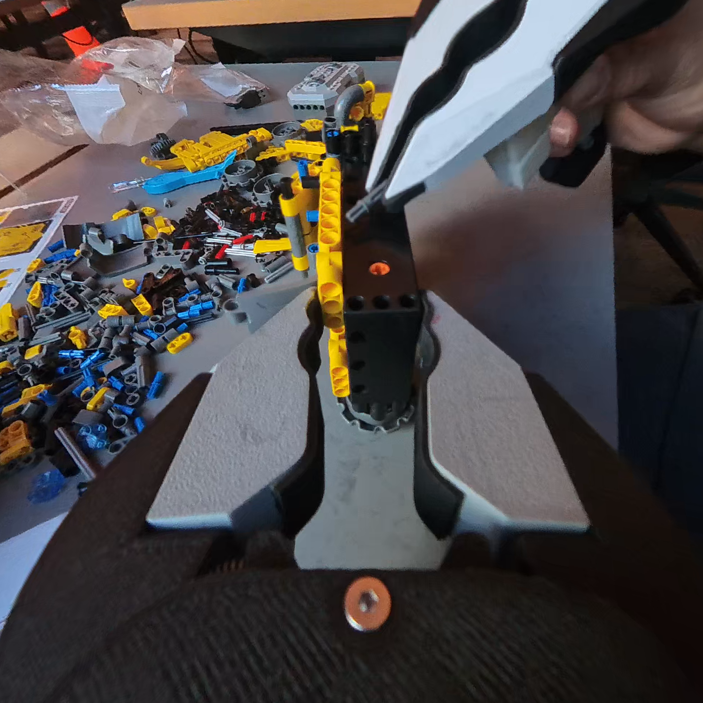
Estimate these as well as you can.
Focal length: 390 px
[request] In terms of distance to the camera, which is greater: pixel [325, 219] or pixel [487, 526]?
[reply] pixel [325, 219]
[request] Distance of pixel [353, 337] from the lens?
[reply] around 5.1 in
[request] Looking at this photo, what's the depth of pixel [201, 628]?
[reply] around 2.0 in
[request] For this image, determine the depth of pixel [475, 378].
[reply] around 3.6 in
[request] How far are pixel [101, 170] and pixel [475, 378] from each other?
[reply] around 20.0 in
[request] What's the straight distance from pixel [181, 507] over to pixel [201, 628]?
[reply] around 0.8 in
[request] Tell me how far it is between pixel [353, 337] and pixel [487, 526].
[reply] around 3.0 in
